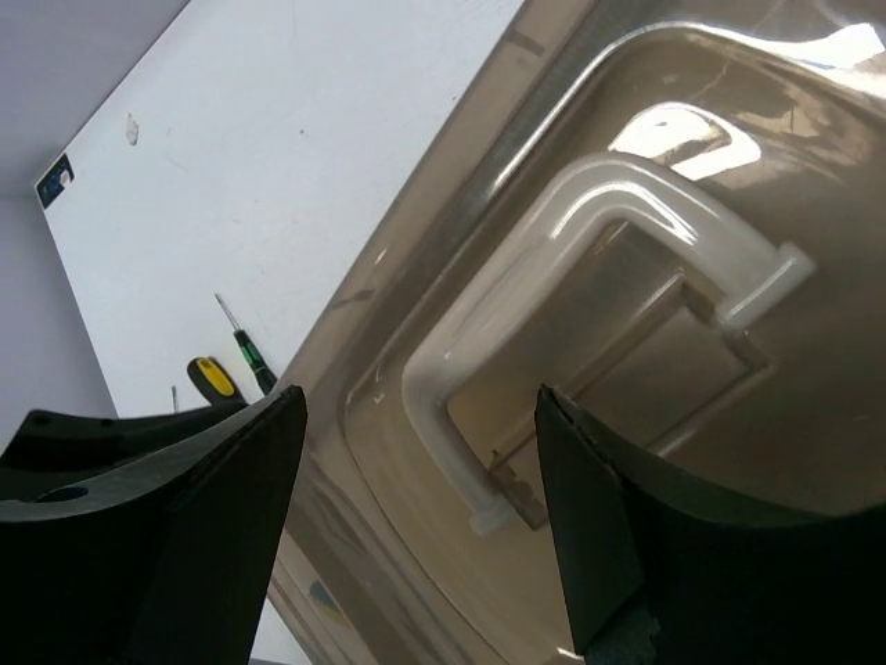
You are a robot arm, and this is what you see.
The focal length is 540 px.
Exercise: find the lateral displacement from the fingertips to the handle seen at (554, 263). right 1.4 in
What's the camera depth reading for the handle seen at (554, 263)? 5.7 in
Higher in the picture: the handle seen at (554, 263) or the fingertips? the handle seen at (554, 263)
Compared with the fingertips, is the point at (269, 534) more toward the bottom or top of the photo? bottom
